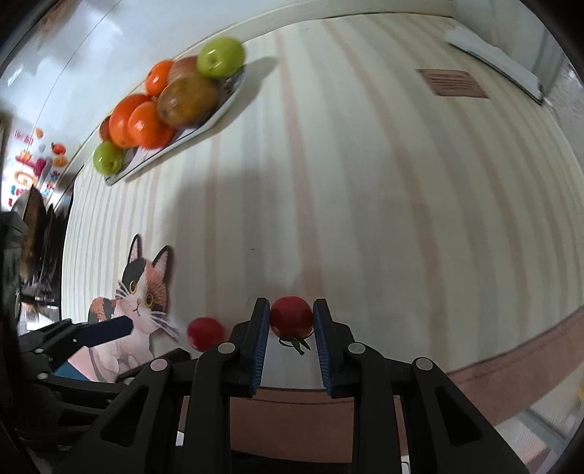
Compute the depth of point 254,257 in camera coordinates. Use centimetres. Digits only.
17.3

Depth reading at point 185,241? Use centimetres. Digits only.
20.0

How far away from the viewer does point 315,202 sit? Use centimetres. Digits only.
16.5

